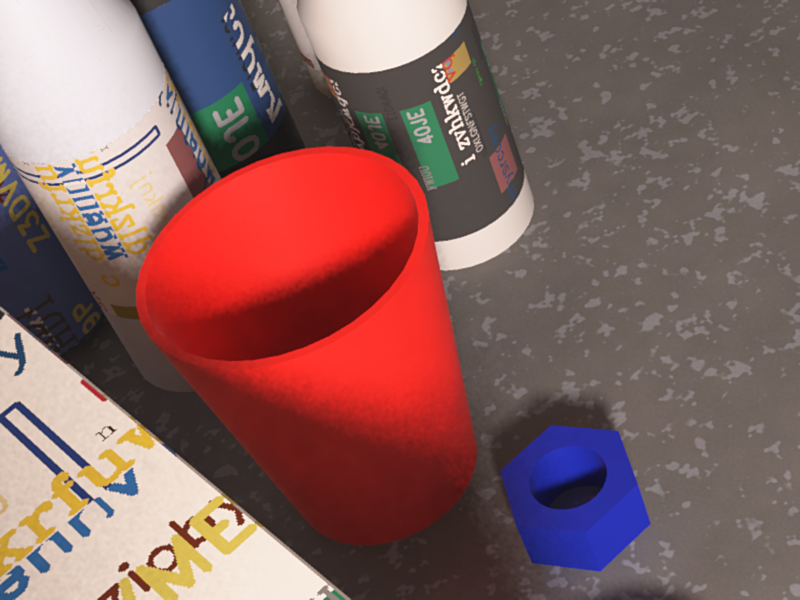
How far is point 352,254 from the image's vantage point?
54.0cm

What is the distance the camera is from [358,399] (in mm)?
478

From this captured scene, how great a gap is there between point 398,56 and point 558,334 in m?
0.111

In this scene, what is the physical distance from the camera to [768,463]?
1.685ft

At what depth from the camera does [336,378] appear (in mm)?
468

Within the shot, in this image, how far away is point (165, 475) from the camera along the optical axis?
0.363 metres

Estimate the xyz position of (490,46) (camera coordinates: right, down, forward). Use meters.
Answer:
(0.038, -0.107, 0.705)

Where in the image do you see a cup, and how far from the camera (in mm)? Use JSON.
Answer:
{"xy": [291, 286], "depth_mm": 547}

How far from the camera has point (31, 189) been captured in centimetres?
55.6

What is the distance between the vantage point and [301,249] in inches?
21.27

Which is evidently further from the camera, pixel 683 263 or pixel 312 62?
pixel 312 62

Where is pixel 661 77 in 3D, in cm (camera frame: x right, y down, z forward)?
(10.3, -8.8, 65.7)

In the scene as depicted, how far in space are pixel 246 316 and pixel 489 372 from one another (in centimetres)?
9.0

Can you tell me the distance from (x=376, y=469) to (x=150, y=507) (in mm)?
154

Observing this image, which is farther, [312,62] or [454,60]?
[312,62]

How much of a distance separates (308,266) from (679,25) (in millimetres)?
220

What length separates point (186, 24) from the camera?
59.2 cm

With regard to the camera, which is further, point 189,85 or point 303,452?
point 189,85
